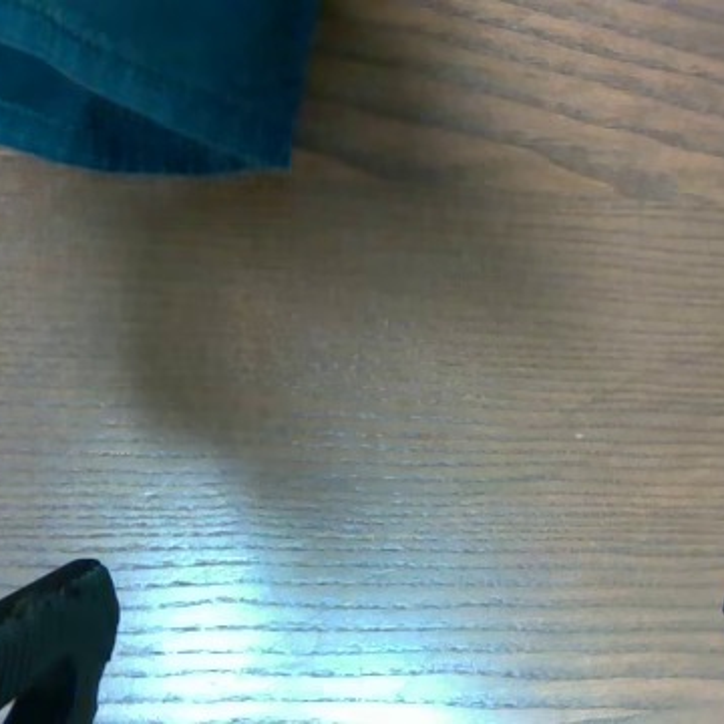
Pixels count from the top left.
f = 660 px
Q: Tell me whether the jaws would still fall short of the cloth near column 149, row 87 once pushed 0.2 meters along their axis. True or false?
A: False.
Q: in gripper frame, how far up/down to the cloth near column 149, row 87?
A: 0.062 meters up.
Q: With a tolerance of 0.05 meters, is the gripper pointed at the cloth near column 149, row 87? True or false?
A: False.
